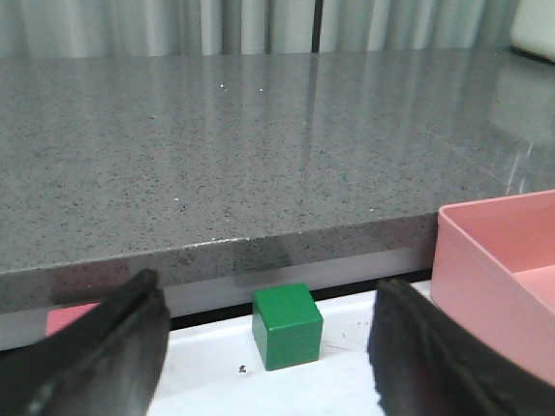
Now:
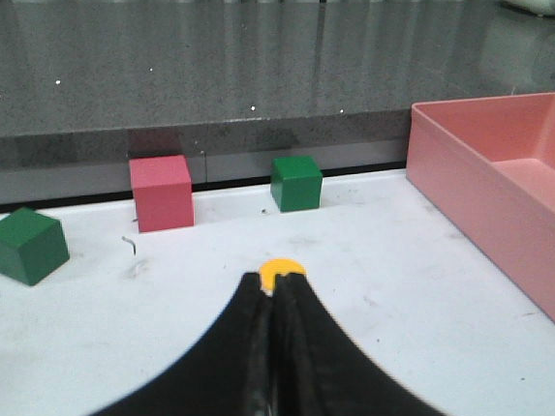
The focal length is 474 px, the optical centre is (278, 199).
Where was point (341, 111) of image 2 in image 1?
[346, 221]
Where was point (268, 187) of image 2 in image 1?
[249, 322]
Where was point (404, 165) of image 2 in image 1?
[427, 278]
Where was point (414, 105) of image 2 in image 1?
[441, 210]
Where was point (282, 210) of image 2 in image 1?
[268, 367]
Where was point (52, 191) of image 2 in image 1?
out of view
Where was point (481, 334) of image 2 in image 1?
out of view
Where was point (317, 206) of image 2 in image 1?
[316, 358]
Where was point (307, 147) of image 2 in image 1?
[301, 267]
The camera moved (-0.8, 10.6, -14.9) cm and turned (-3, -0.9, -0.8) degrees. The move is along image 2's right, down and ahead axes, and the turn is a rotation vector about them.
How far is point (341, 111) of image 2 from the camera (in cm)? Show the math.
Same point in image 1: (346, 221)
Lens distortion: small
With the camera's turn undone = (346, 221) rotated by (3, 0.9, 0.8) degrees = (353, 197)
Parallax in y = 197 - 111 = 86 px
Pixels from centre = 197 - 199 = -2 px
Depth = (focal length × move down - pixels from centre × move ahead) / parallax = (474 × 10.6 - (-2) × (-14.9)) / 86 = (5024.4 - 29.8) / 86 = 4994.6 / 86 = 58.1 cm
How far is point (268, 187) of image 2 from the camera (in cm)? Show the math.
Same point in image 1: (249, 322)
Lens distortion: small
With the camera's turn undone = (249, 322) rotated by (3, 0.9, 0.8) degrees = (255, 295)
Parallax in y = 295 - 187 = 108 px
Pixels from centre = 295 - 199 = 96 px
Depth = (focal length × move down - pixels from centre × move ahead) / parallax = (474 × 10.6 - 96 × (-14.9)) / 108 = (5024.4 - (-1430.4)) / 108 = 6454.8 / 108 = 59.8 cm
